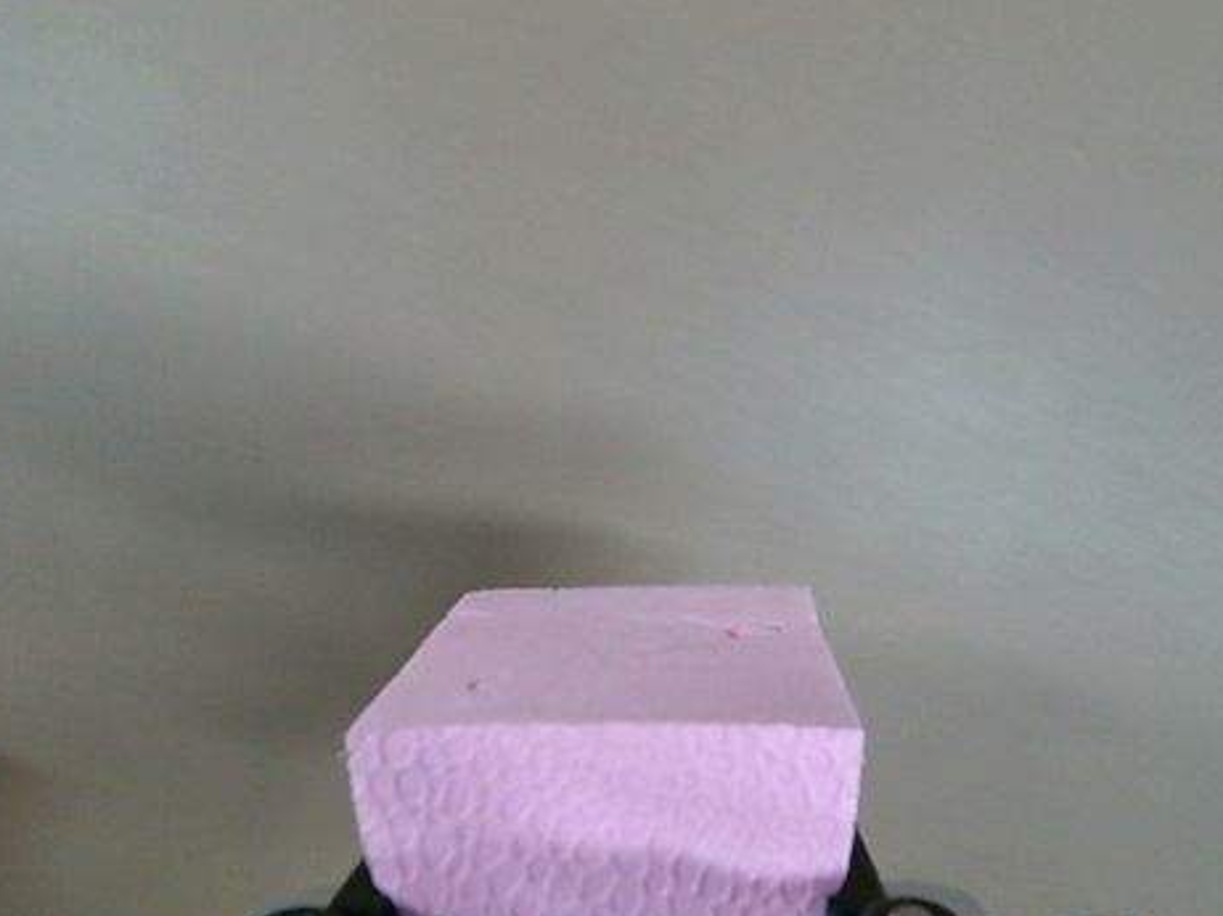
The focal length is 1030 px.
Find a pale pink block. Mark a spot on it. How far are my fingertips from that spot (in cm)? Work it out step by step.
Where the fingertips would meet: at (626, 819), depth: about 16.4 cm
Pale pink block: at (602, 774), depth: about 11.7 cm
Ahead = object depth - fingertip depth = 11.7 - 16.4 = -4.7 cm
Right of the fingertips: about 0.0 cm
Down from the fingertips: about -2.2 cm
Straight-line distance = sqrt(ahead^2 + right^2 + down^2) = sqrt((-4.7)^2 + 0.0^2 + (-2.2)^2) = 5.2 cm
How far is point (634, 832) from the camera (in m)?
0.118
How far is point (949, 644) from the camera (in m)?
0.292
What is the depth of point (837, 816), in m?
0.121
